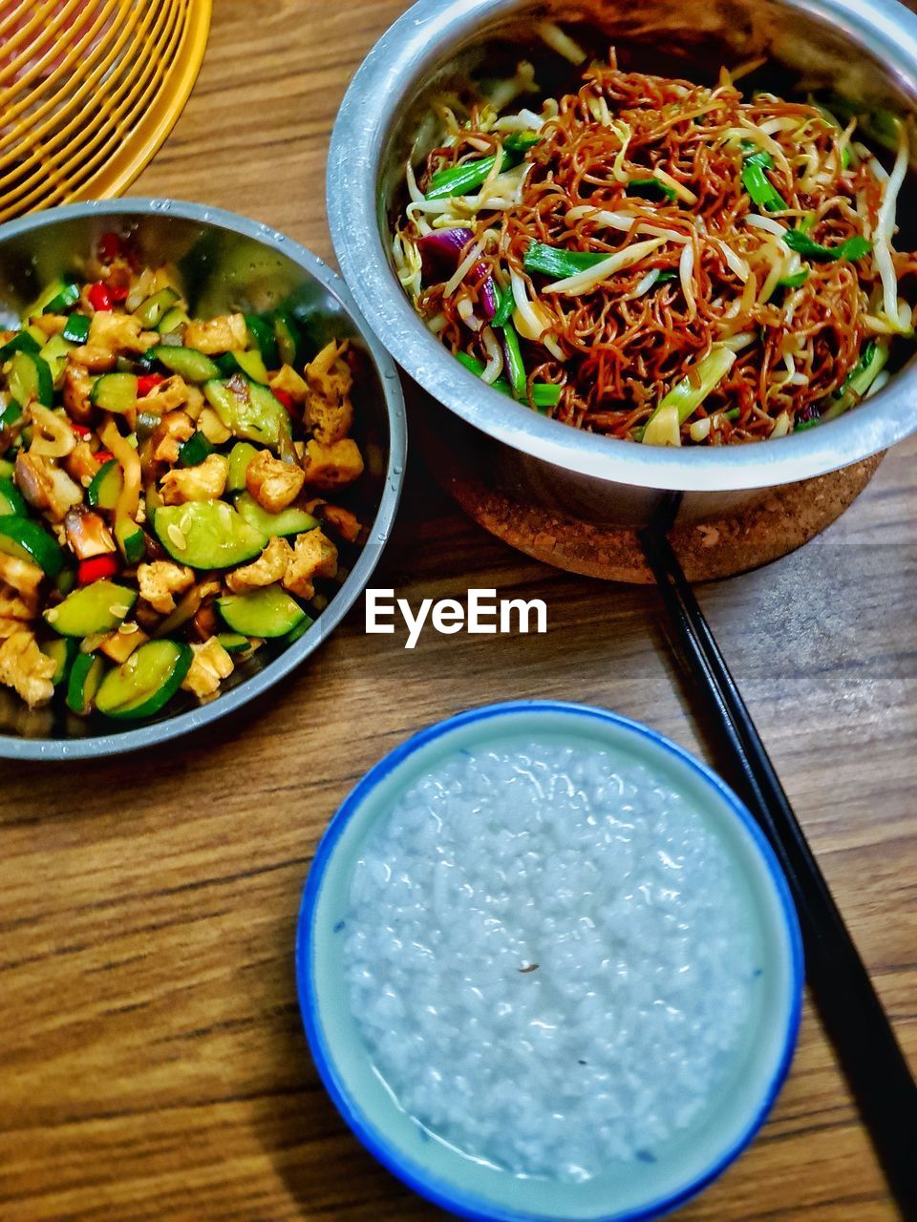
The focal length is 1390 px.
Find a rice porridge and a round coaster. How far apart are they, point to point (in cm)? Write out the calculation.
Rice porridge: pixel (550, 956), depth ≈ 37.4 cm
Round coaster: pixel (690, 539), depth ≈ 43.4 cm
Offset across the image ≈ 12.4 cm
Depth offset = 43.4 - 37.4 = 6.0 cm
Total distance = √(offset across the image² + depth offset²) = √(12.4² + 6.0²) = 13.8 cm
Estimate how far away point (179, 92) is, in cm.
49.8
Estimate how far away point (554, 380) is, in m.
0.415
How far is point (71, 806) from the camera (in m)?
0.416
